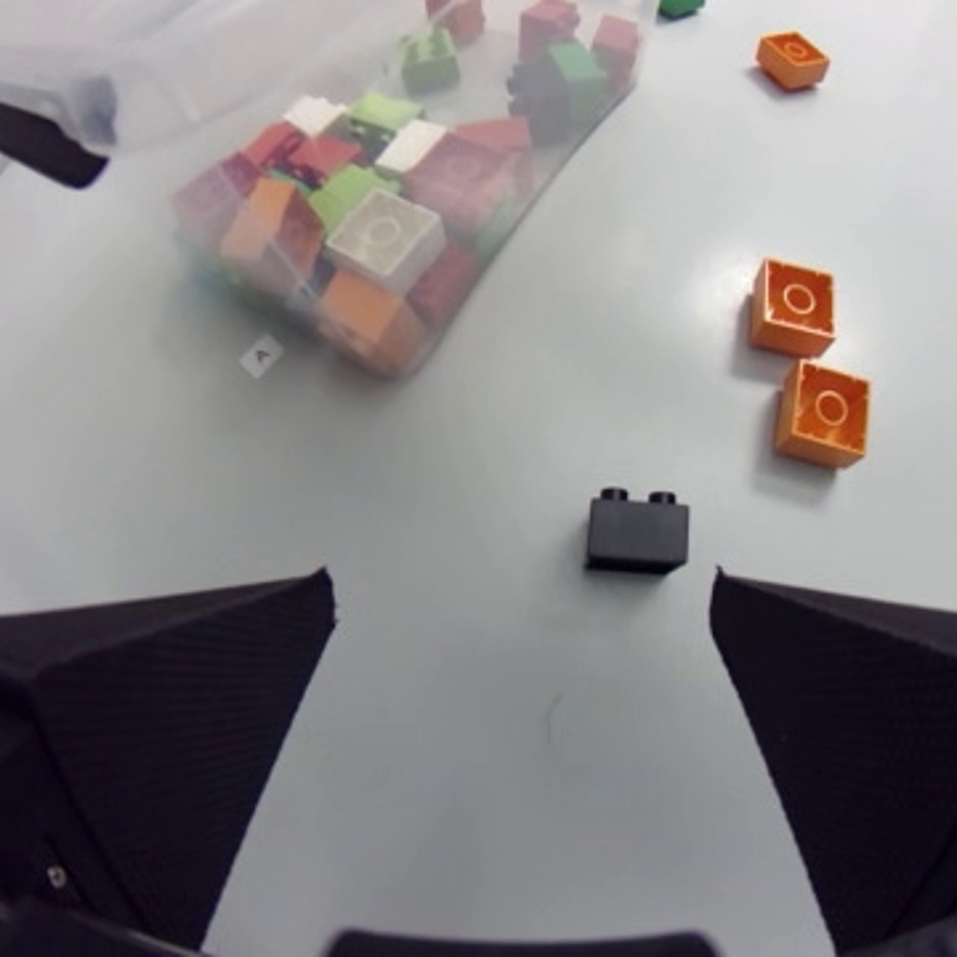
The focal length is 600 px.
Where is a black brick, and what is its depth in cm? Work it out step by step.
Position in the image: (639, 527)
Edges: (588, 527), (687, 534)
Apparent span = √((687 - 588)² + (534 - 527)²) = 99 px
Actual span ≈ 3.1 cm
Distance from the camera = focal length × actual span / apparent span = 600 × 3.1 / 99 = 18.8 cm
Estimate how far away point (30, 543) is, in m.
0.22
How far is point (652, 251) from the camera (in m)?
0.25
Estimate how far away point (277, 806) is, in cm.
18.5
